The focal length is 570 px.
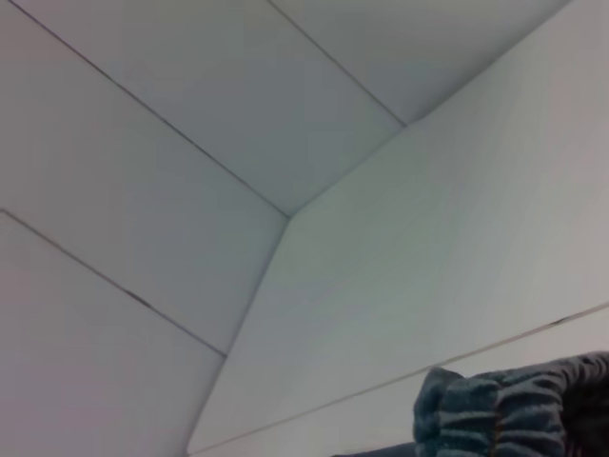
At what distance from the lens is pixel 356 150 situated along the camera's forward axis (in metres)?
1.118

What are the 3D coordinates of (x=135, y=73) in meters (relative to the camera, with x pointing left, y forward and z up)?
(0.340, 1.134, 0.307)

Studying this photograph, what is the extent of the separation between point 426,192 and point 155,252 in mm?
528

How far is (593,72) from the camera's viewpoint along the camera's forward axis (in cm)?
65.9

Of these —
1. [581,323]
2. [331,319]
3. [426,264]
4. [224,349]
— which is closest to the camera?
[581,323]

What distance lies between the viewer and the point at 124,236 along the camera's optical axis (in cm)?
104.9

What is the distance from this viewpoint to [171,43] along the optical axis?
107.0 cm

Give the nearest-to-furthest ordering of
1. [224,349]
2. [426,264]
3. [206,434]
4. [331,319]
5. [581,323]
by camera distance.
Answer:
[581,323], [426,264], [331,319], [206,434], [224,349]

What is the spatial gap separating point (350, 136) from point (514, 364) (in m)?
0.694

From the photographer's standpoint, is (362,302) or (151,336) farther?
(151,336)

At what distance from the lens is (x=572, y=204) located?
0.543m

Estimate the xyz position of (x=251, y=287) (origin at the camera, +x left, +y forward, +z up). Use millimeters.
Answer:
(118, 1169, -114)

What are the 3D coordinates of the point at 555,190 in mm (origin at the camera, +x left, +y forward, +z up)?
(-244, 578, 40)

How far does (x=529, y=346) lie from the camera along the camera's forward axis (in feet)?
1.553

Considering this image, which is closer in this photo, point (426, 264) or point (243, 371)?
point (426, 264)

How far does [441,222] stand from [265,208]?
60.4 cm

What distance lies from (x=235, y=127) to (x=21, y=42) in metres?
0.416

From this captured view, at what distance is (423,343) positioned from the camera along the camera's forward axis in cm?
59.6

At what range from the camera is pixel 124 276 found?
1019 millimetres

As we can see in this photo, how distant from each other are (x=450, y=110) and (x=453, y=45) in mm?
102

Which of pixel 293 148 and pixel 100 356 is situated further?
pixel 293 148

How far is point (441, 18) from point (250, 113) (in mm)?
406

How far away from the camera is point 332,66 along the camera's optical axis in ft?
3.318
